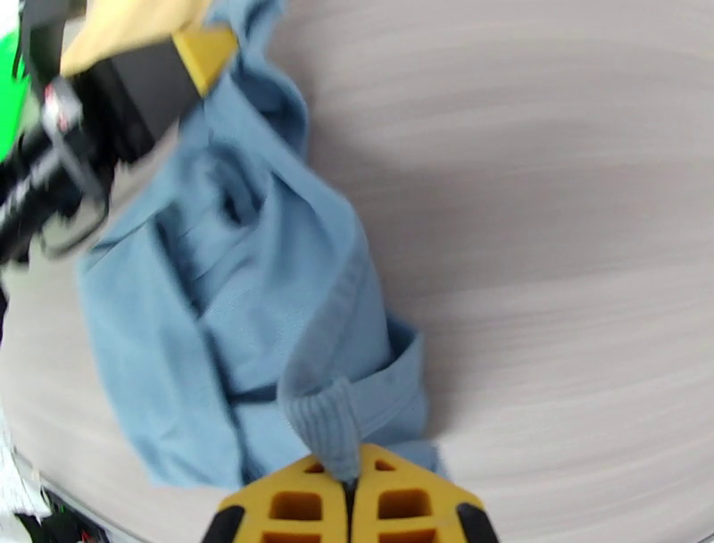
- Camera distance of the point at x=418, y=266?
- 18.9 cm.
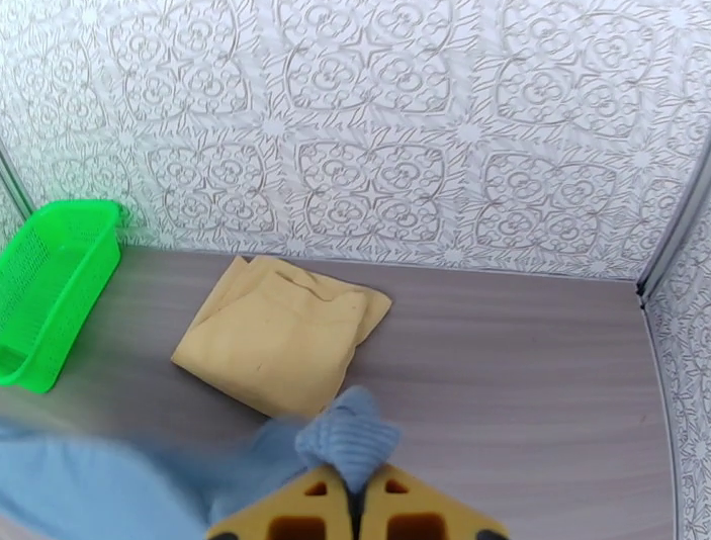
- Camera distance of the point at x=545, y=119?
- 44.6 cm.
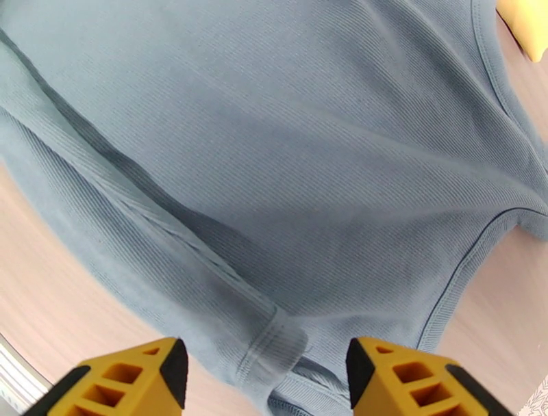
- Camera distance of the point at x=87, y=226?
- 11.8 cm.
